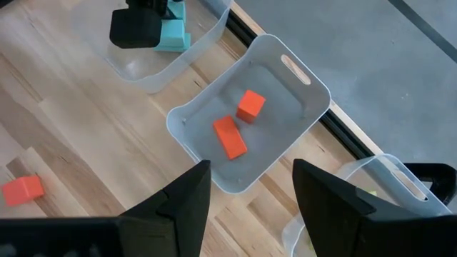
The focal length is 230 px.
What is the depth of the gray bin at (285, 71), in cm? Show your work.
Physical span: about 21.9 cm
Edge pixels: (196, 161), (304, 64)
Span in the image = sqrt((304 - 196)^2 + (161 - 64)^2) = 145 px
Distance = focal length * physical span / span in the image = 230 * 21.9 / 145 = 34.7 cm
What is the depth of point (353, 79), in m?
1.365
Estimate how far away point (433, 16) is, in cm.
148.1
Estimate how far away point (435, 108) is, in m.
1.363
